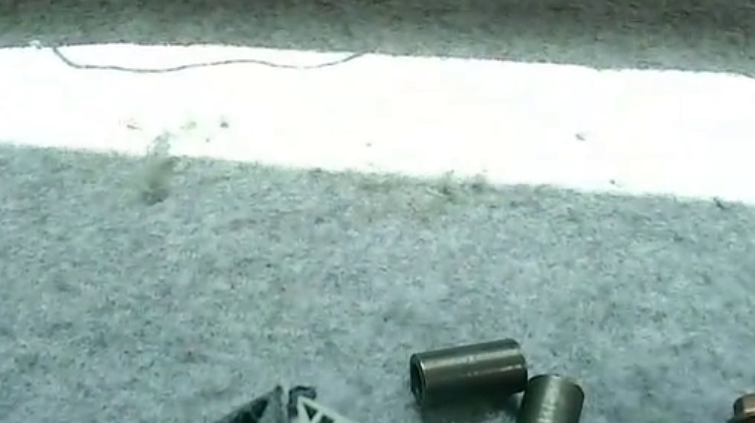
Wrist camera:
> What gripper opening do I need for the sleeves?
1.6 centimeters
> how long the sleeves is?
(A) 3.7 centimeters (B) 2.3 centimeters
A
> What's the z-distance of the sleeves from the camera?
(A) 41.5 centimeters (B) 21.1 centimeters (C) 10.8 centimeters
B
